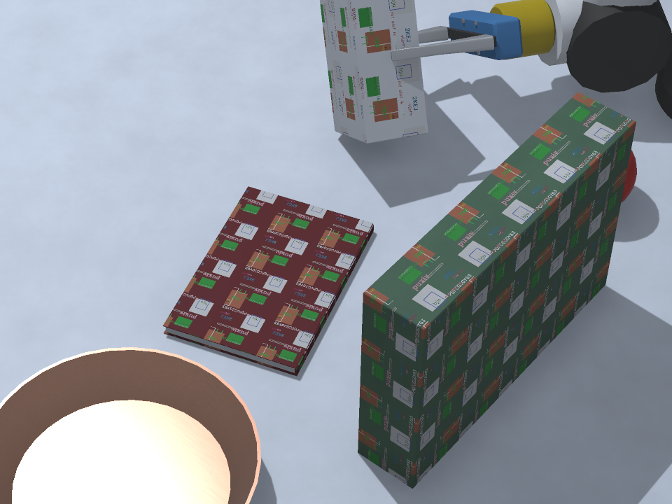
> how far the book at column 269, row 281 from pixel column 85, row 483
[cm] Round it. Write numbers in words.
Twenty-seven centimetres
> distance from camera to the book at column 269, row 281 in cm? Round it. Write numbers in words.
One hundred sixty-three centimetres
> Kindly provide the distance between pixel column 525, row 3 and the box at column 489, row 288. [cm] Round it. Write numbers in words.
Forty-five centimetres
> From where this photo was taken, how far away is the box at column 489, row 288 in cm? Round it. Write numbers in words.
One hundred forty centimetres
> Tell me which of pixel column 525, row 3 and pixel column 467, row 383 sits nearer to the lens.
Pixel column 467, row 383
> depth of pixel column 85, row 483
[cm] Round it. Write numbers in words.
One hundred forty-eight centimetres
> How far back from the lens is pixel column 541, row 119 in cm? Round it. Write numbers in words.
One hundred eighty centimetres
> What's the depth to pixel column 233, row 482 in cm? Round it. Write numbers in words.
One hundred forty-eight centimetres
